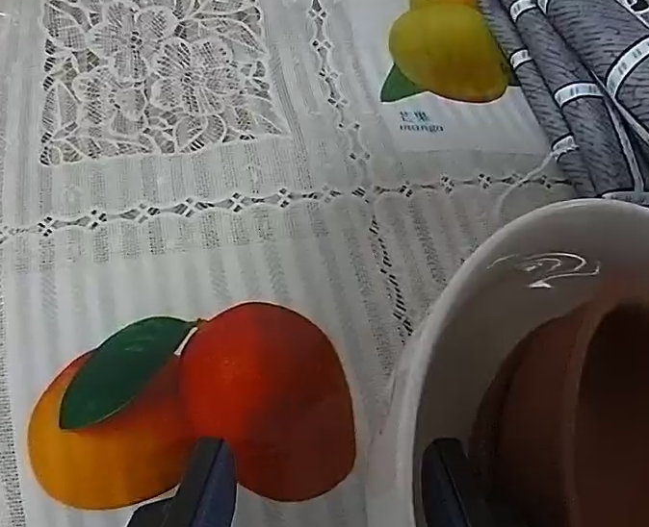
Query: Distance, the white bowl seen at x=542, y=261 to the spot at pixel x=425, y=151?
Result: Approx. 8.4cm
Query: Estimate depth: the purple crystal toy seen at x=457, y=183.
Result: Not found
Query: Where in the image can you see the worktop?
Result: x=167, y=232
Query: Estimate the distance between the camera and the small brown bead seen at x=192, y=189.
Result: No small brown bead in view
